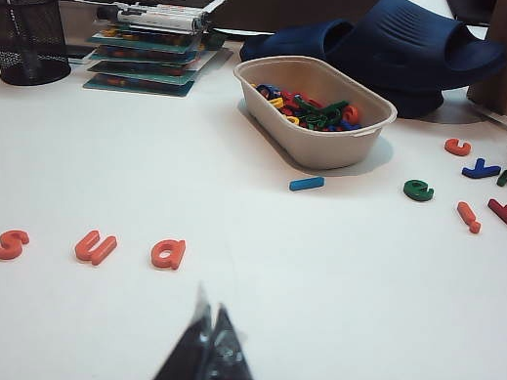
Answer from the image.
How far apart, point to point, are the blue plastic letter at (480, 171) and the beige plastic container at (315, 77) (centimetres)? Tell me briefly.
About 20.4 cm.
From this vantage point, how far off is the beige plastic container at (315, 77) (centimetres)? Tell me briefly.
52.2 cm, roughly.
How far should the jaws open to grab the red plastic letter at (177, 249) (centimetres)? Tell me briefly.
2.1 cm wide.
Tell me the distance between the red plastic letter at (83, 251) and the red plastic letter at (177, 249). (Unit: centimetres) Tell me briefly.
Best guess: 6.4 cm.
